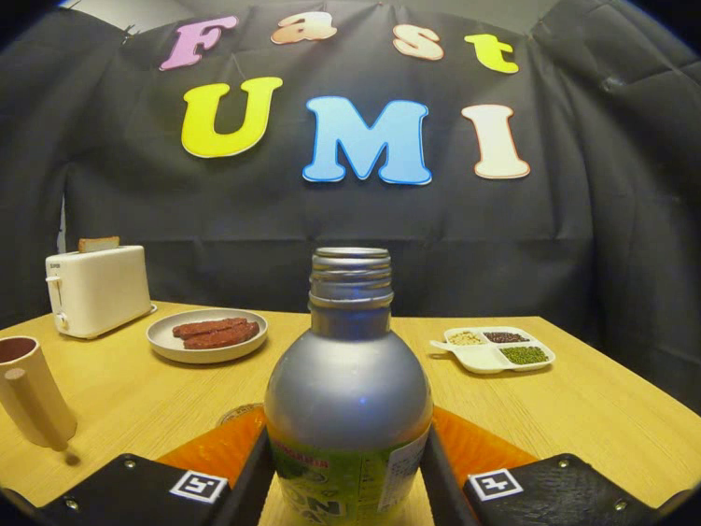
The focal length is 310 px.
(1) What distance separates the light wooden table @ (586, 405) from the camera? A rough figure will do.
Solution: 0.21 metres
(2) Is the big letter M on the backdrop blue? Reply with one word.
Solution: Yes
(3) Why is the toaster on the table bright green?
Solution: It isn't green; it's white.
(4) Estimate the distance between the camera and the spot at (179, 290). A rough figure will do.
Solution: 0.68 metres
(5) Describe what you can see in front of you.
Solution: A silver metal bottle without a cap is held between my gripper's fingers above a light wooden table. Around it are a toaster with bread in it, a plate of reddish-brown meat-like strips, a cup and a divided dish of beans or grains. Behind the table, a black cloth backdrop carries colorful letters.
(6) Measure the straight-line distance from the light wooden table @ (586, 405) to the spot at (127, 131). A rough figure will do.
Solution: 1.24 metres
